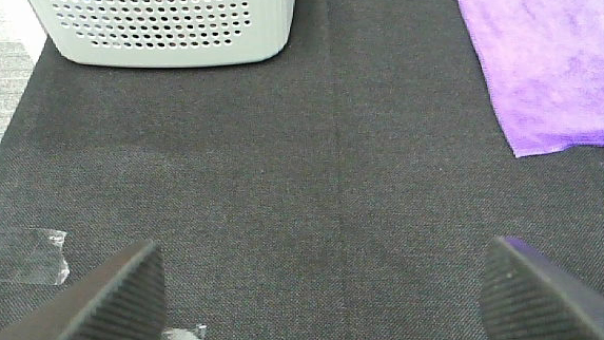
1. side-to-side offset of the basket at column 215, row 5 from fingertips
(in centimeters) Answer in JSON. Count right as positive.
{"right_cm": -7.6}
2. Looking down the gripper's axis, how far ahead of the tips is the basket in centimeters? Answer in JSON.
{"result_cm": 30.0}
